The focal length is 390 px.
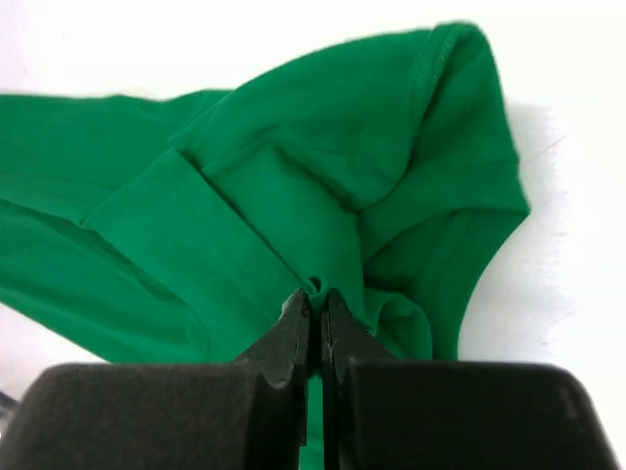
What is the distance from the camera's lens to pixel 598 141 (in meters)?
0.153

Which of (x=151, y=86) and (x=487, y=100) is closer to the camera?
(x=487, y=100)

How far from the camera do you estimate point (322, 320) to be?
0.114m

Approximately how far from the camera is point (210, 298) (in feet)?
0.685

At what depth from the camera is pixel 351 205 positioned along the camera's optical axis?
175mm

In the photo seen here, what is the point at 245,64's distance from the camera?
8.75 inches

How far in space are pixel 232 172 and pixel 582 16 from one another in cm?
16.1

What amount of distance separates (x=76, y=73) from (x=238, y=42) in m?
0.158

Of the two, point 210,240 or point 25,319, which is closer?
point 210,240

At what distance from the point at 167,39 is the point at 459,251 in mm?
221

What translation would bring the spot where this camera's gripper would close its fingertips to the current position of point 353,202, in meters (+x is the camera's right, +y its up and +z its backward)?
(0.018, 0.039, -0.026)

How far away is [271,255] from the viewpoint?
188 millimetres

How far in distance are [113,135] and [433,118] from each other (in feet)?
0.698

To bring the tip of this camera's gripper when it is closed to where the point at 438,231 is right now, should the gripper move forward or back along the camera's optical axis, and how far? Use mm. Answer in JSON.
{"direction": "forward", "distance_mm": 27}

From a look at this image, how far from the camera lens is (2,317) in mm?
437

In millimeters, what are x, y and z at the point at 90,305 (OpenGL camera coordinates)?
(-180, -54, -302)

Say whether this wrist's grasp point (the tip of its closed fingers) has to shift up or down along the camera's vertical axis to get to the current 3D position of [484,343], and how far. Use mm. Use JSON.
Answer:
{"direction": "down", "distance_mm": 29}

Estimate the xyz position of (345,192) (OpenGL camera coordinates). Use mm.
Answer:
(13, 20, -173)

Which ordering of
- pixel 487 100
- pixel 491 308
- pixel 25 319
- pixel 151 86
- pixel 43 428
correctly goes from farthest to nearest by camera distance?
pixel 25 319
pixel 151 86
pixel 491 308
pixel 487 100
pixel 43 428

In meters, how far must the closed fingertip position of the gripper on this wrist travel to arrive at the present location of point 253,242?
0.057

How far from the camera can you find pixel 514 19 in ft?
0.520

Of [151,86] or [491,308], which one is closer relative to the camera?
[491,308]

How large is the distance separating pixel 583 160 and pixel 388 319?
107mm

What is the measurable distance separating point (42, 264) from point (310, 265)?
0.271 m

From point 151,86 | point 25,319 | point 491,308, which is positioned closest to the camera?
point 491,308

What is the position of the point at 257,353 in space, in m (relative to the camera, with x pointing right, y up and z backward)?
(-0.013, -0.026, -0.085)

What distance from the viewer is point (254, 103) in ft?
0.577
